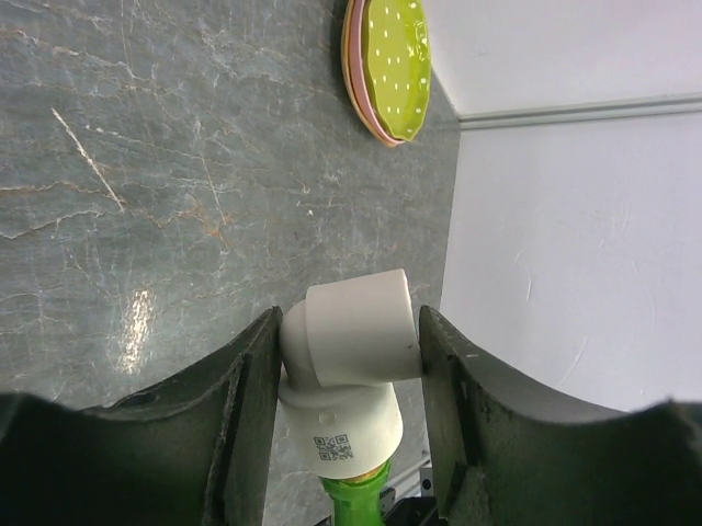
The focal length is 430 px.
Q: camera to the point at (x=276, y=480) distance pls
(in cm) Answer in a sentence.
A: From where the picture was taken, the point at (x=276, y=480) is about 44 cm away.
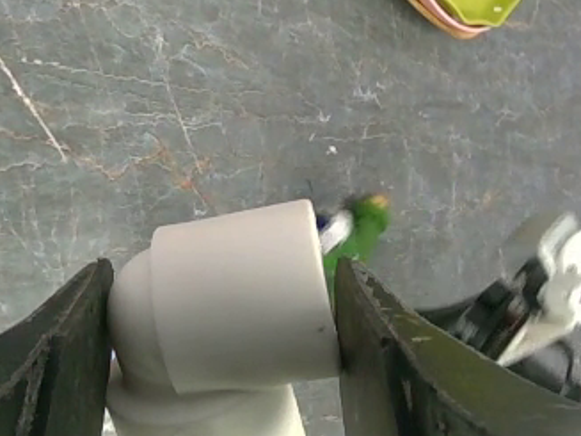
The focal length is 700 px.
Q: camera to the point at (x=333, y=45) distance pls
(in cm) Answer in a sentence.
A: From where the picture was taken, the point at (x=333, y=45) is about 49 cm away.
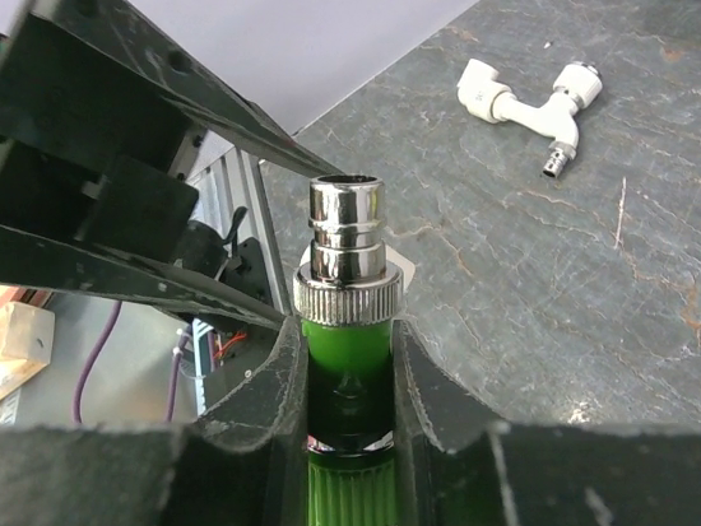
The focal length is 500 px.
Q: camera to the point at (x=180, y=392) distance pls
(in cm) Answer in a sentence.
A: From where the picture was taken, the point at (x=180, y=392) is about 56 cm away.
